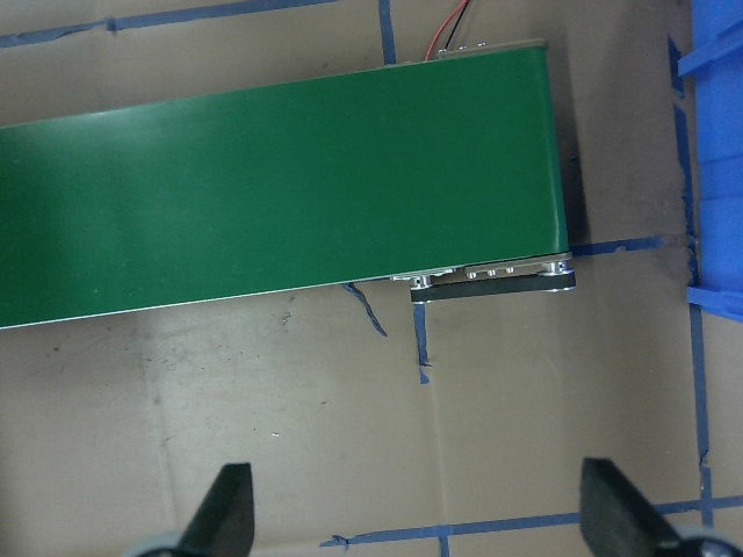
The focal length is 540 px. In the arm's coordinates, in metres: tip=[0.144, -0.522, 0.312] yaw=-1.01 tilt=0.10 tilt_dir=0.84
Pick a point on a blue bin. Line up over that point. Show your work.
Blue bin: at (715, 60)
Spot straight below the gripper: (398, 337)
Gap right in the picture: about 0.245 m
Gap up in the picture: about 0.215 m
Picture right, in the arm's axes = (cos(yaw), sin(yaw)) = (cos(-1.01), sin(-1.01)) = (0.532, -0.847)
Picture up, in the arm's axes = (-sin(yaw), cos(yaw)) = (0.847, 0.532)
Move = gap right * picture right + gap up * picture up = 0.245 * (0.532, -0.847) + 0.215 * (0.847, 0.532) = (0.312, -0.093) m
Target = tip + move = (0.144, -0.522) + (0.312, -0.093) = (0.456, -0.615) m
Distance to move = sqrt(0.312^2 + (-0.093)^2) = 0.326 m
Lined up already (within 0.02 m)? 0.326 >= 0.02, so no
